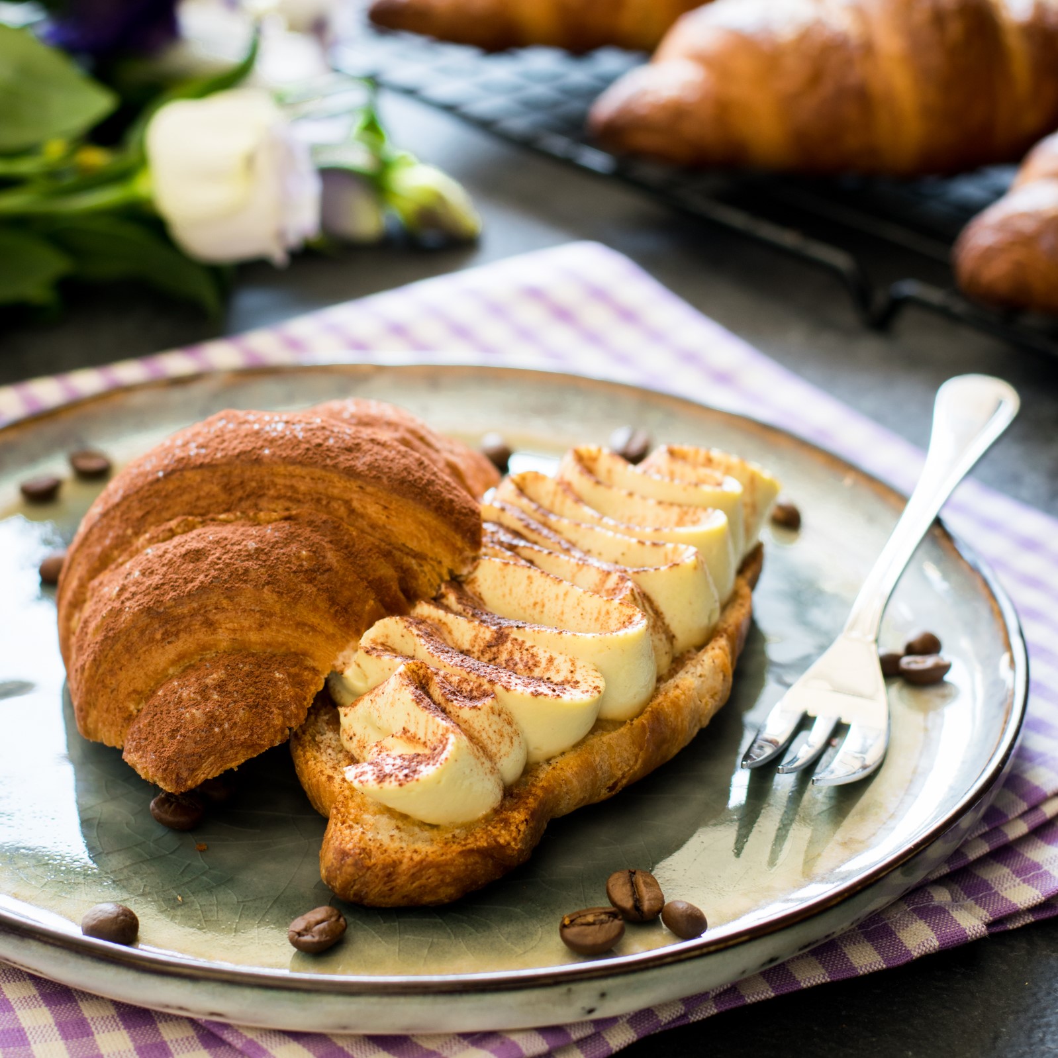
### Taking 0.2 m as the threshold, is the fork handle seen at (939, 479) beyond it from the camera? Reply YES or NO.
YES

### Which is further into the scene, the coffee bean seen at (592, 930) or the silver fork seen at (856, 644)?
the silver fork

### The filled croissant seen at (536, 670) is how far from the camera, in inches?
13.2 in

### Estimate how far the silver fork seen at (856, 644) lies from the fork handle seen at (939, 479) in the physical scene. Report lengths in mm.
51 mm

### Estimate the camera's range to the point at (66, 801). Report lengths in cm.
33.9 cm

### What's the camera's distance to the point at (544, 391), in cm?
45.7 cm

